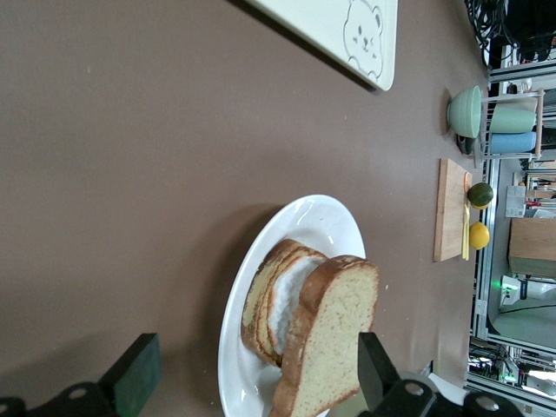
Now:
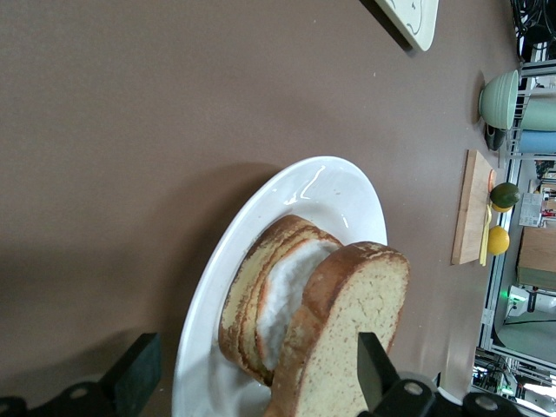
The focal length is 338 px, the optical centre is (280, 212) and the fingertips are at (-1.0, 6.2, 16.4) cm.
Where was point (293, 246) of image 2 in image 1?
[290, 262]
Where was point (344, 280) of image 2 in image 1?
[327, 285]
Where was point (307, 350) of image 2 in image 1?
[305, 335]
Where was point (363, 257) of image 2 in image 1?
[339, 268]
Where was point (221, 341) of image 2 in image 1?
[243, 335]
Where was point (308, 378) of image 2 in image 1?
[307, 355]
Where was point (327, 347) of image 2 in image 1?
[318, 333]
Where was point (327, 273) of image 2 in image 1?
[314, 281]
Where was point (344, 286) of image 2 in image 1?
[327, 289]
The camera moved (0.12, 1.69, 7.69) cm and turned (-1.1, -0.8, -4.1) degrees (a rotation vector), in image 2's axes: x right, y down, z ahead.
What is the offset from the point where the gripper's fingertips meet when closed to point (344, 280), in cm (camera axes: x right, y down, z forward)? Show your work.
Same point in image 1: (327, 285)
Lens distortion: small, but there's too little parallax to triangulate reliably
Estimated depth ~ 17.1 cm
Right of the camera = (x - centre x) * depth / focal length = (344 - 280) * 17.1 / 338 = 3.2 cm
Down from the camera = (y - centre y) * depth / focal length = (280 - 212) * 17.1 / 338 = 3.4 cm
Offset = (right, down, depth) - fingertips = (3.2, 3.4, 17.1) - (-1.0, 6.2, 16.4) = (4.2, -2.8, 0.7) cm
Between the fingers? no
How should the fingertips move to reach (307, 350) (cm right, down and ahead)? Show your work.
Same point in image 1: (305, 335)
Lens distortion: small
Without the rotation = (305, 335) rotated by (1.1, 0.8, 4.1) degrees = (301, 329)
Disparity in y = 329 - 350 = -21 px
Pixels from centre = 329 - 212 = 117 px
Depth = (focal length * move down - pixels from centre * move ahead) / disparity = (338 * 1.69 - 117 * 7.69) / (-21) = (571.22 - 899.73) / (-21) = -328.51 / (-21) = 15.6 cm
Right of the camera = (x - centre x) * depth / focal length = (307 - 280) * 15.6 / 338 = 1.2 cm
Down from the camera = (y - centre y) * depth / focal length = (350 - 212) * 15.6 / 338 = 6.4 cm
Offset = (right, down, depth) - fingertips = (1.2, 6.4, 15.6) - (-1.0, 6.2, 16.4) = (2.2, 0.2, -0.8) cm
Between the fingers? maybe
